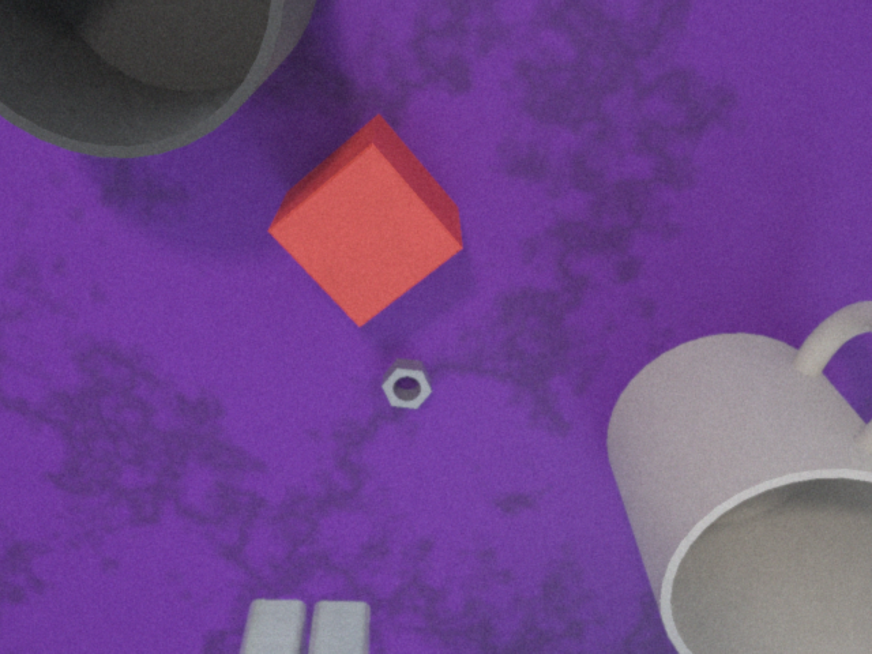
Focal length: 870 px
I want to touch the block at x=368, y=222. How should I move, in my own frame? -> right by 0.001 m; up by 0.007 m; forward by 0.161 m
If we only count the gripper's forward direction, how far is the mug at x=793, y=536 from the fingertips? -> 0.178 m
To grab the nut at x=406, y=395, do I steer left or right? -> right
